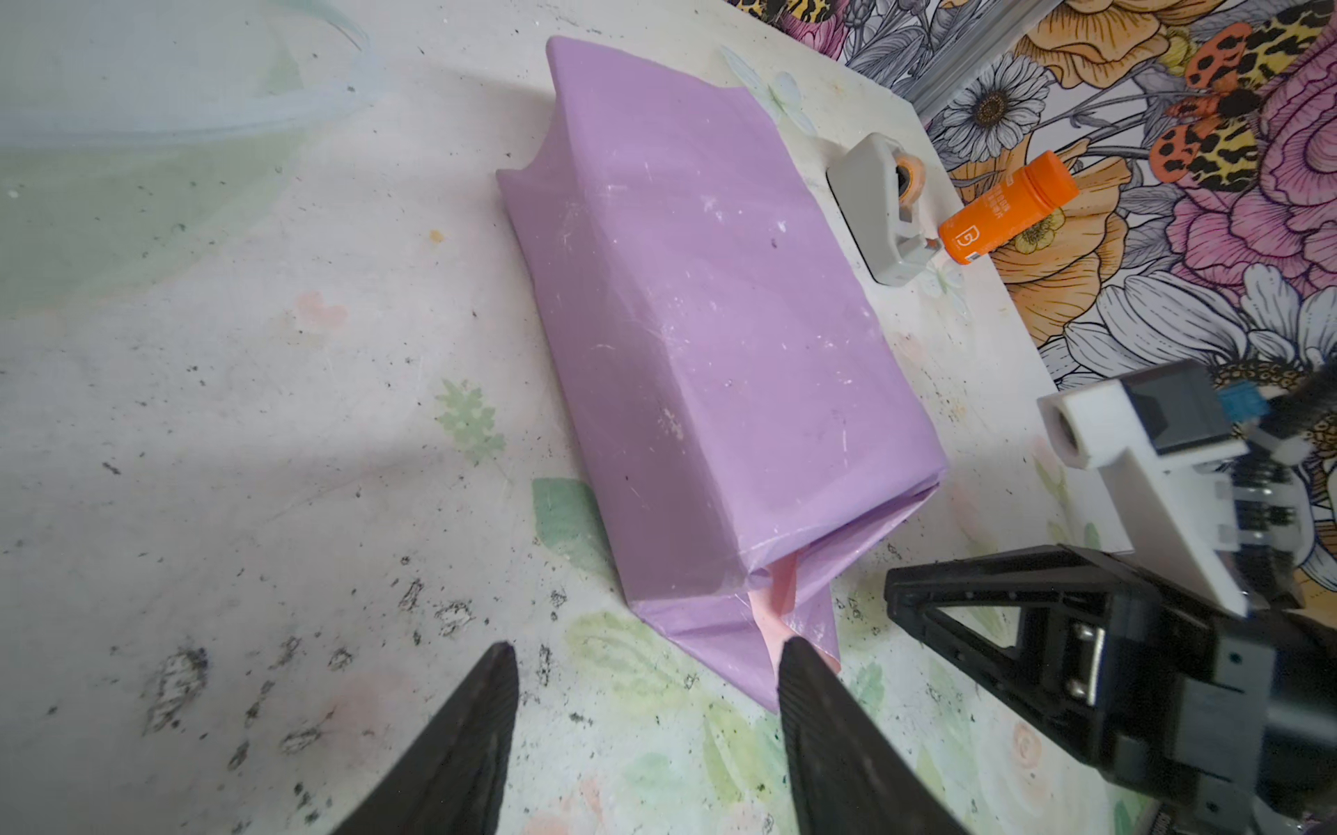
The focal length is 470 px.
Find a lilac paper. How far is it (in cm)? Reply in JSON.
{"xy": [759, 442], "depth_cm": 16.0}
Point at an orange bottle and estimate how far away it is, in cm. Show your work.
Position in the image: (1037, 189)
Endpoints: (992, 188), (1021, 232)
Size in pixels = √((1021 - 992)² + (232 - 188)²) = 53 px
Actual size ≈ 5.1 cm
Distance = focal length × actual size / size in pixels = 470 × 5.1 / 53 = 45.2 cm
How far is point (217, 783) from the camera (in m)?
0.123
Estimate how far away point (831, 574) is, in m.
0.191
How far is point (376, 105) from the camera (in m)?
0.223
